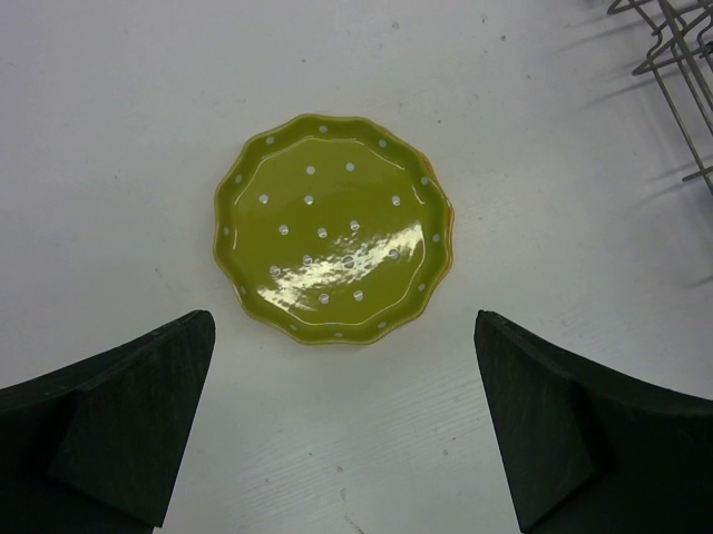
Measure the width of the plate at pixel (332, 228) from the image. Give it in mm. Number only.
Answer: 193
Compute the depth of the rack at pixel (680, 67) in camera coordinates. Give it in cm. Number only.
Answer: 43.5
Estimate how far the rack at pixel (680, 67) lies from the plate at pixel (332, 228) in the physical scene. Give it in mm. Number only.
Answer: 393
